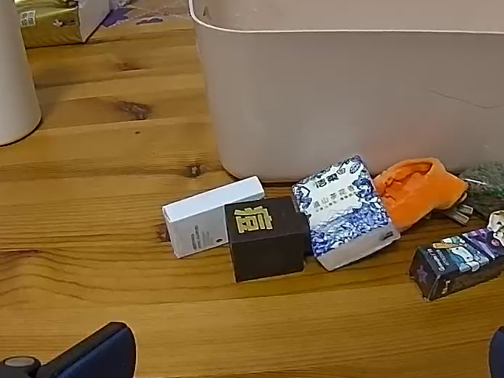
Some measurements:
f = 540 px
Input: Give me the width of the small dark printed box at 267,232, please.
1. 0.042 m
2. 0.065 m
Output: 1
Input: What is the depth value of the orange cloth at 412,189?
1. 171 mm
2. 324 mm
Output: 2
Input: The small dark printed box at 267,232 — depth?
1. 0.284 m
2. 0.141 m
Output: 1
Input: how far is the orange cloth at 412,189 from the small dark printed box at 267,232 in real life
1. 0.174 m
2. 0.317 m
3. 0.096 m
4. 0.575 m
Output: 3
